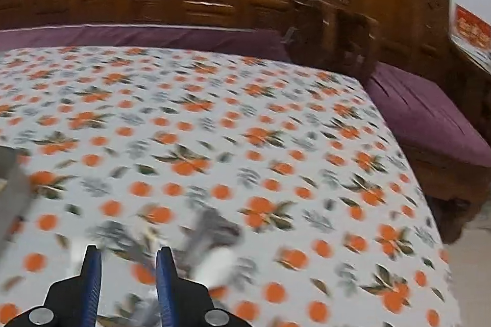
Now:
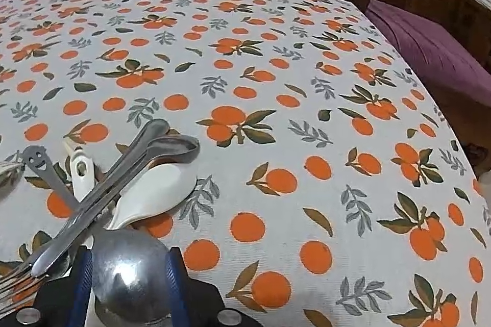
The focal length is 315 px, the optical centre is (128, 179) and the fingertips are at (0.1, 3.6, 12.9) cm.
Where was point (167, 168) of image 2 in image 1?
[221, 250]
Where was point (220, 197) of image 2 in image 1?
[256, 271]
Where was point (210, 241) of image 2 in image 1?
[250, 301]
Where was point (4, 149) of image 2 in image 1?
[84, 221]
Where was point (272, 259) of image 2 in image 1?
[290, 313]
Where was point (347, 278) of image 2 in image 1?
[337, 325]
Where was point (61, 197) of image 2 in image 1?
[146, 268]
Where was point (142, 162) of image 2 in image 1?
[201, 243]
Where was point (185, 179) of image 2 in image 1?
[233, 258]
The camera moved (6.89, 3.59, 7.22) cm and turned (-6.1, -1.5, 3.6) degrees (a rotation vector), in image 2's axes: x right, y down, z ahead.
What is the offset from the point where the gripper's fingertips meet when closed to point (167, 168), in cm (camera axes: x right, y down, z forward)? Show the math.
Same point in image 1: (221, 250)
Lens distortion: too large to triangulate
Depth by eye ≈ 19.1 cm
Right of the camera = (x - centre x) · depth / focal length = (167 - 128) · 19.1 / 315 = 2.4 cm
Down from the camera = (y - centre y) · depth / focal length = (168 - 179) · 19.1 / 315 = -0.7 cm
Offset = (right, down, depth) - fingertips = (2.4, -0.7, 19.1) - (0.1, 3.6, 12.9) = (2.3, -4.3, 6.2) cm
If I closed now, would that point be between the fingertips? no
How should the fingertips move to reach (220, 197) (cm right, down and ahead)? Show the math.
Same point in image 1: (256, 271)
Lens distortion: too large to triangulate
Depth by eye ≈ 18.8 cm
Right of the camera ≈ 5.7 cm
Down from the camera ≈ 1.1 cm
Offset = (right, down, depth) - fingertips = (5.7, 1.1, 18.8) - (0.1, 3.6, 12.9) = (5.6, -2.5, 5.9) cm
If I closed now, would that point be between the fingertips? no
